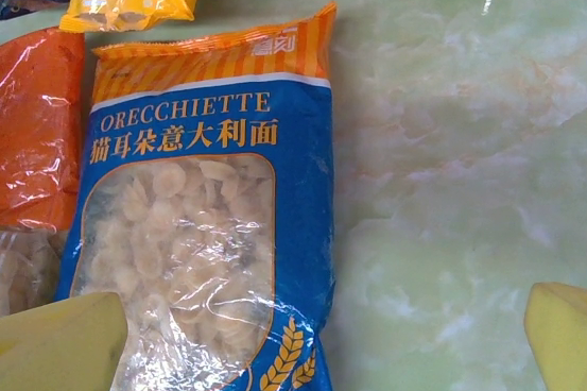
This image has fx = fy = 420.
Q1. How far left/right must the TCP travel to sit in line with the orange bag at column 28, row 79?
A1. left 20.3 cm

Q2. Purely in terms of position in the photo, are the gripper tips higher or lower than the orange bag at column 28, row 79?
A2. lower

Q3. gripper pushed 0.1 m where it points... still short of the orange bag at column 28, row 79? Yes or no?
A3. yes

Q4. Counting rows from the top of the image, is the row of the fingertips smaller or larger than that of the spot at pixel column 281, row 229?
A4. larger

